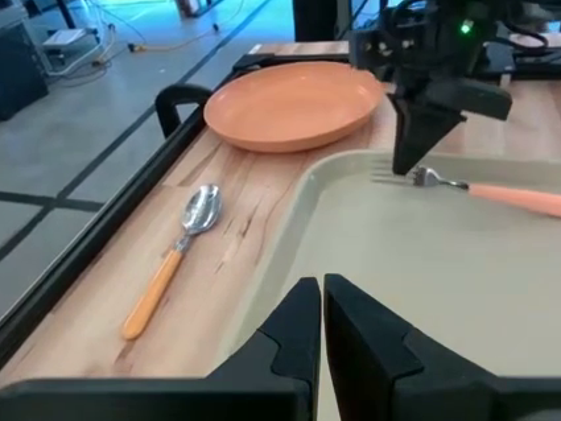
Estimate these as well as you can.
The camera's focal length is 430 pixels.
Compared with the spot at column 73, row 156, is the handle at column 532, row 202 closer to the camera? yes
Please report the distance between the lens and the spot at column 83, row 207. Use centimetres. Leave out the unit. 206
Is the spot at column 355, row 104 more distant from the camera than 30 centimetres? yes
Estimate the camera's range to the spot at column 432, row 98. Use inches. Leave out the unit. 12
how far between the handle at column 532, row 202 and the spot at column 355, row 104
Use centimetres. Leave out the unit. 28
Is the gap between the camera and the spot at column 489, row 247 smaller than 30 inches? yes
